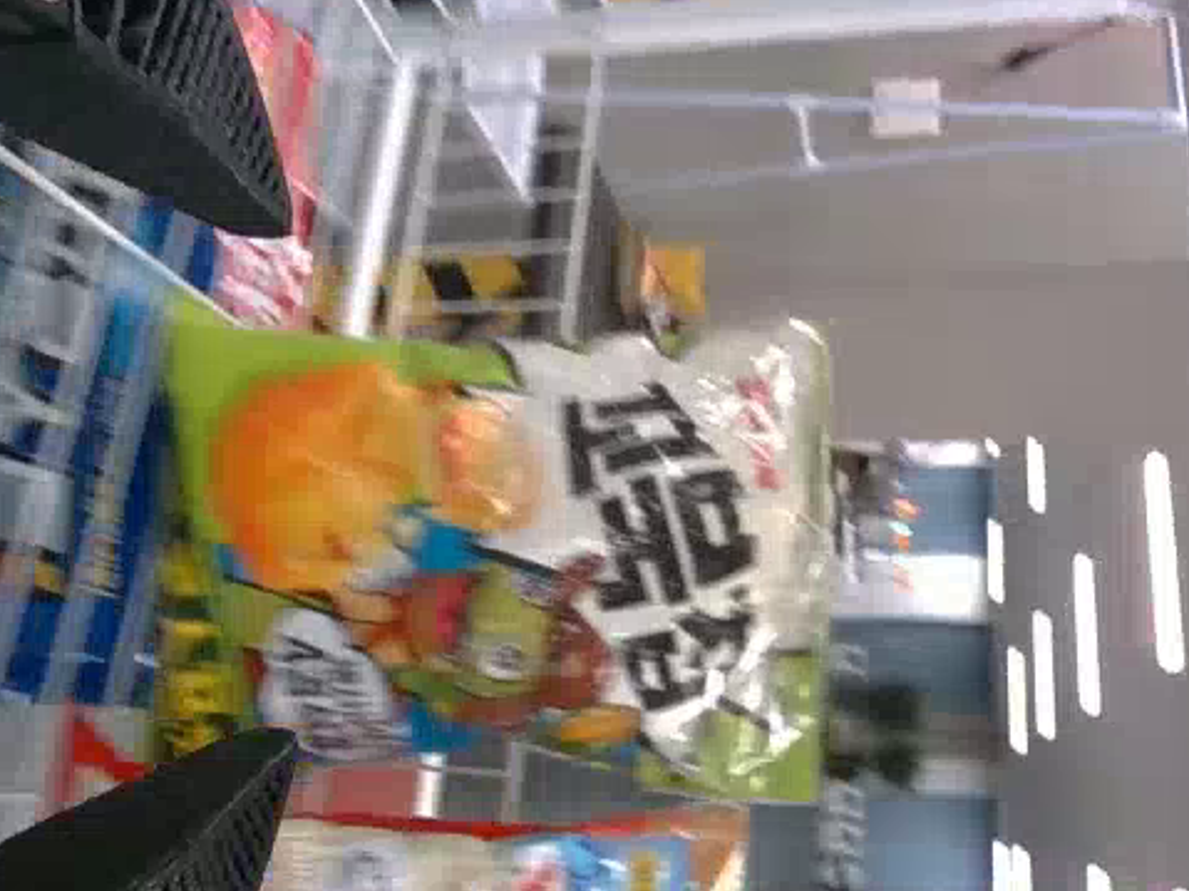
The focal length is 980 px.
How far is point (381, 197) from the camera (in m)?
0.44
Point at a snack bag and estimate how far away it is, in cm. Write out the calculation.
Position in the image: (552, 544)
Edge pixels: (191, 549), (826, 562)
Size in pixels = √((826 − 191)² + (562 − 549)²) = 635 px
Physical size ≈ 19.8 cm
Distance from the camera = focal length × physical size / size in pixels = 980 × 19.8 / 635 = 30.6 cm
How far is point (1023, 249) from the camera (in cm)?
165.7
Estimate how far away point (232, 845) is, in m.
0.13
